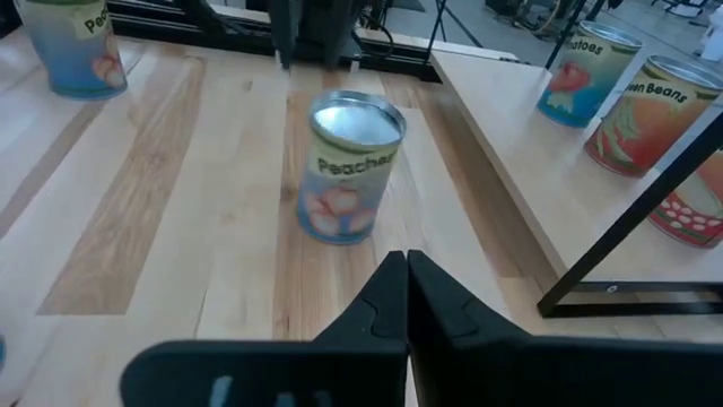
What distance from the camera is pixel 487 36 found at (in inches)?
129.70

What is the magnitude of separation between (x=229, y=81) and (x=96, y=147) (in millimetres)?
176

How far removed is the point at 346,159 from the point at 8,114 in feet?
1.07

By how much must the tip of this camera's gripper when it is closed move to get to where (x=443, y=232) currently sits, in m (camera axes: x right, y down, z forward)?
(0.059, 0.004, 0.219)

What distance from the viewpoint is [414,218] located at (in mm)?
334

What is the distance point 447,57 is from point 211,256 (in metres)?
0.43

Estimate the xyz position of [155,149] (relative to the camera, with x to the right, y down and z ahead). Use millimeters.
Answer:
(-191, -52, 333)

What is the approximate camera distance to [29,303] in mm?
215

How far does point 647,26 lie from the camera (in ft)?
13.10

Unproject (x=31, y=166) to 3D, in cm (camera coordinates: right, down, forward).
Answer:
(-26.6, -3.2, 29.0)

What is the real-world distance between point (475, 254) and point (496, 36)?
3.59 m

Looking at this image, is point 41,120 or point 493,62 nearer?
point 41,120

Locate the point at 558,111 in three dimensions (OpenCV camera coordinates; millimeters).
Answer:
(232, -115, 437)

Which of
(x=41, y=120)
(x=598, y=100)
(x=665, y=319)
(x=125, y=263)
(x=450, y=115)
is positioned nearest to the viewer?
(x=125, y=263)

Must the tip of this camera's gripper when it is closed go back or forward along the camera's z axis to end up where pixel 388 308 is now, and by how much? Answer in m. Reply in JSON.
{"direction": "back", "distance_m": 0.039}

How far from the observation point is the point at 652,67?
0.33m

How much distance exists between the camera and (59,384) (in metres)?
0.19

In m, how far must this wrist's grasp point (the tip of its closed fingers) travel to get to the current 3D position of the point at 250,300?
0.17

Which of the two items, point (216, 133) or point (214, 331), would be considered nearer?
point (214, 331)

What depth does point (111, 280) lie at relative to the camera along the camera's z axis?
0.23 m

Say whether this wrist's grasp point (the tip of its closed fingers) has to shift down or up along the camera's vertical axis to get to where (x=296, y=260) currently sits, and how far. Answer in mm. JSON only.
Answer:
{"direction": "down", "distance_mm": 21}

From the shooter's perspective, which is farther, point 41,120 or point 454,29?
point 454,29

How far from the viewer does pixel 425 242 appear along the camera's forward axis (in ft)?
1.03

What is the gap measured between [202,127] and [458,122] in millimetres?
310

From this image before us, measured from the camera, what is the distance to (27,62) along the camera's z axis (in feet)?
1.29

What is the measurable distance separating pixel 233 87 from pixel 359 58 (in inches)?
7.33

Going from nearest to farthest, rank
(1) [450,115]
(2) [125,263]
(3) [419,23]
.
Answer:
(2) [125,263] < (1) [450,115] < (3) [419,23]
